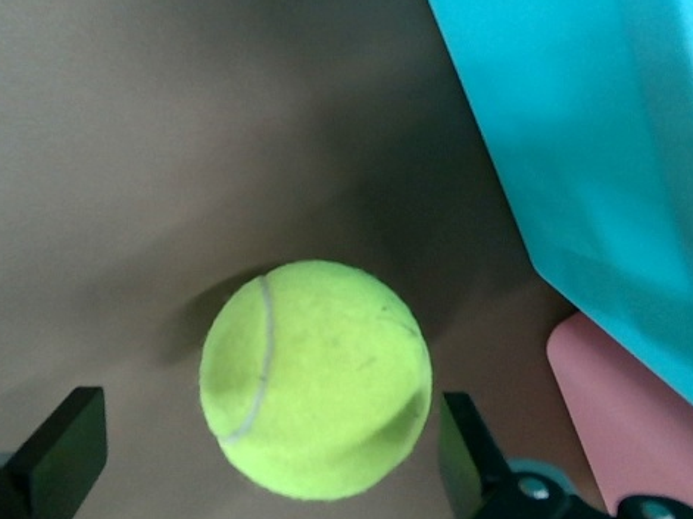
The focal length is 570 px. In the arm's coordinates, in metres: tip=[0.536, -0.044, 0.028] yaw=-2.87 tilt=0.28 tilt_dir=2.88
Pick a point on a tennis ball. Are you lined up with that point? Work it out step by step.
Tennis ball: pixel (314, 378)
Going straight down, the gripper lands at: (276, 403)
Error right in the picture ~ 0.006 m
Error up in the picture ~ 0.020 m
Picture right, in the arm's axes = (cos(yaw), sin(yaw)) = (cos(-2.87), sin(-2.87)) = (-0.963, -0.268)
Picture up, in the arm's axes = (-sin(yaw), cos(yaw)) = (0.268, -0.963)
Move = error right * picture right + error up * picture up = 0.006 * (-0.963, -0.268) + 0.020 * (0.268, -0.963) = (0.000, -0.021) m
New position = tip + move = (0.536, -0.044) + (0.000, -0.021) = (0.536, -0.065) m
Distance to move = sqrt(0.000**2 + (-0.021)**2) = 0.021 m
Lined up (within 0.02 m)? 0.021 >= 0.02, so no
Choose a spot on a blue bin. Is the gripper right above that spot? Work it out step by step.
Blue bin: pixel (546, 91)
Going straight down, the gripper lands at: (276, 403)
Error right in the picture ~ 0.063 m
Error up in the picture ~ 0.088 m
Picture right, in the arm's axes = (cos(yaw), sin(yaw)) = (cos(-2.87), sin(-2.87)) = (-0.963, -0.268)
Picture up, in the arm's axes = (-sin(yaw), cos(yaw)) = (0.268, -0.963)
Move = error right * picture right + error up * picture up = 0.063 * (-0.963, -0.268) + 0.088 * (0.268, -0.963) = (-0.037, -0.102) m
New position = tip + move = (0.536, -0.044) + (-0.037, -0.102) = (0.499, -0.146) m
Distance to move = sqrt((-0.037)**2 + (-0.102)**2) = 0.109 m
Lined up (within 0.02 m)? 0.109 >= 0.02, so no
